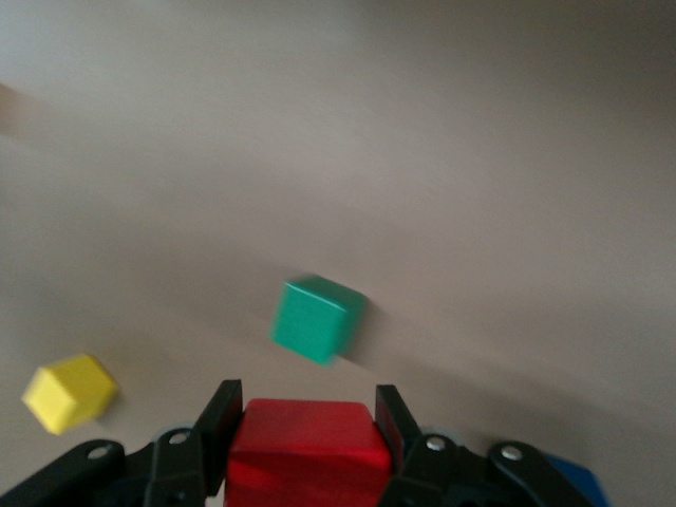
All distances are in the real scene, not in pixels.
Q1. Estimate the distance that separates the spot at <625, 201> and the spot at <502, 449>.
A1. 23.2 cm

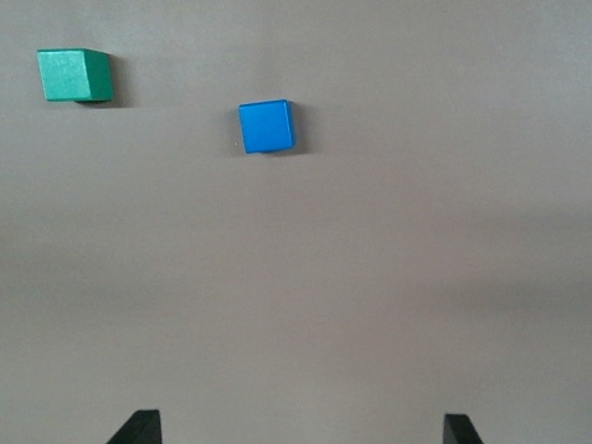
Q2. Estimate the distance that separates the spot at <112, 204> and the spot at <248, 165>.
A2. 17.1 cm

